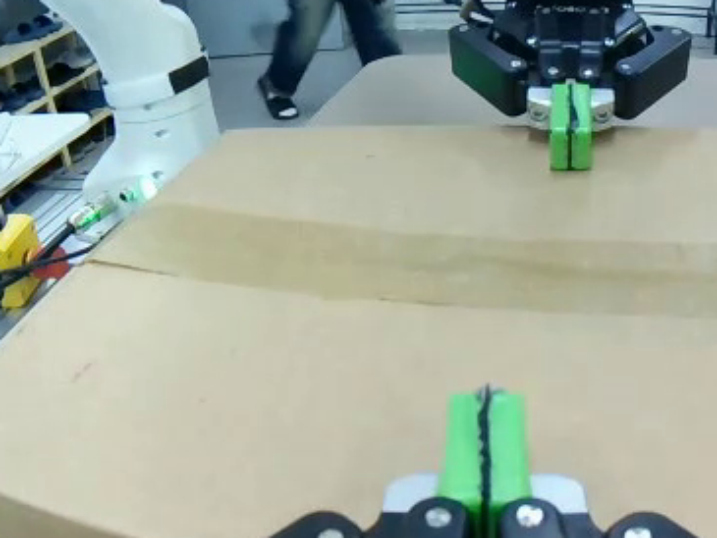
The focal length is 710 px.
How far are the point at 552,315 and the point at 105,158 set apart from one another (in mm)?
668

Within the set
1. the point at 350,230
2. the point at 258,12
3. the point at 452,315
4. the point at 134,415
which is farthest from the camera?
the point at 258,12

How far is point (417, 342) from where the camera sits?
0.679 feet

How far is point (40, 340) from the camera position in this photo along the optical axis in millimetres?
230

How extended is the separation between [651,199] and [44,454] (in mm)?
232

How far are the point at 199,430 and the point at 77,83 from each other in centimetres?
320.6

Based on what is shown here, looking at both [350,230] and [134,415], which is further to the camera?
[350,230]

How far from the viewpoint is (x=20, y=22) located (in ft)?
9.889

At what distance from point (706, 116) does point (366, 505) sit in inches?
21.19

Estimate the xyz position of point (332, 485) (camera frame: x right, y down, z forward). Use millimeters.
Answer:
(-7, 53, 165)

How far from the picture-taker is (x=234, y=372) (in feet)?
0.676

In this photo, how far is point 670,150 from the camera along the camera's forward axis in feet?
0.953

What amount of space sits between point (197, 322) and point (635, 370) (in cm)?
13.8

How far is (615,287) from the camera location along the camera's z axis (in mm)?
214

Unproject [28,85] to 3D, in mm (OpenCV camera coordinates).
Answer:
(-1547, -821, 2926)

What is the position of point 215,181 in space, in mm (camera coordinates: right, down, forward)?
(-68, -40, 322)

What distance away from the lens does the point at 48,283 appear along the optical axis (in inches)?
29.98

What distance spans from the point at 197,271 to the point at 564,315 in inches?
5.22

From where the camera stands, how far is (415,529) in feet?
0.326

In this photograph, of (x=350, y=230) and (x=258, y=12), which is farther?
(x=258, y=12)

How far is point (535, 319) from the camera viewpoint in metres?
0.208

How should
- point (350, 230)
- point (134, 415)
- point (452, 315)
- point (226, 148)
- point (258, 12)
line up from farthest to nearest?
point (258, 12) > point (226, 148) > point (350, 230) > point (452, 315) > point (134, 415)
